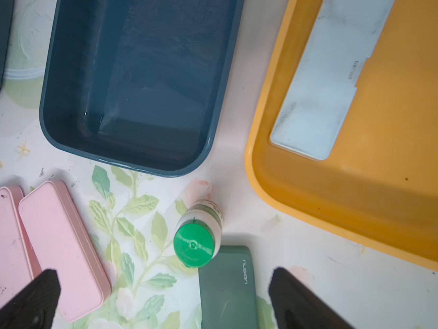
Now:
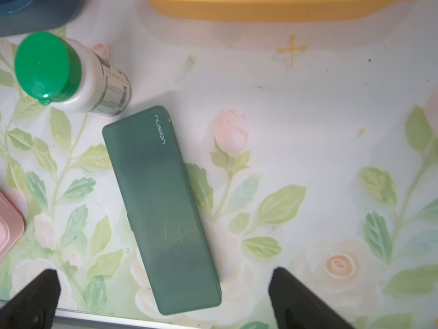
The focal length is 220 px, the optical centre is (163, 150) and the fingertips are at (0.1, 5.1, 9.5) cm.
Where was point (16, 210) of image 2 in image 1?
[107, 278]
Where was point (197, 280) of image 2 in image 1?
out of view
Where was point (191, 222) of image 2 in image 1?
out of view
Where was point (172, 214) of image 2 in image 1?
out of view
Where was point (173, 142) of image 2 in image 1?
[252, 281]
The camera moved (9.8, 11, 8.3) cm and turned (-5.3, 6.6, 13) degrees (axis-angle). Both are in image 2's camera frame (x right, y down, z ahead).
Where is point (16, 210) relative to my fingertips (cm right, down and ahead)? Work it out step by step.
Same point in image 1: (107, 278)
Lens distortion: small
With the camera's turn undone = (107, 278) rotated by (5.3, -6.6, -13) degrees = (111, 267)
Disparity in x = 111 - 16 = 95 px
Pixels from centre = 111 - 163 = -52 px
Depth = (focal length × move right - pixels from centre × move ahead) / disparity = (220 × 9.8 - (-52) × 8.3) / 95 = (2156 - (-431.6)) / 95 = 2587.6 / 95 = 27.2 cm
Right of the camera ≈ -18.1 cm
Down from the camera ≈ 6.9 cm
Offset = (right, down, depth) - fingertips = (-18.1, 6.9, 27.2) - (0.1, 5.1, 9.5) = (-18.2, 1.8, 17.7) cm
Is that point where the fingertips would close? no
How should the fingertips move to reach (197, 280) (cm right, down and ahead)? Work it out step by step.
Same point in image 1: out of view, so can't triangulate
Depth by eye ≈ 22.3 cm
Right of the camera ≈ 3.5 cm
Down from the camera ≈ 12.3 cm
Offset = (right, down, depth) - fingertips = (3.5, 12.3, 22.3) - (0.1, 5.1, 9.5) = (3.4, 7.2, 12.8) cm
Is that point where the fingertips would close? no
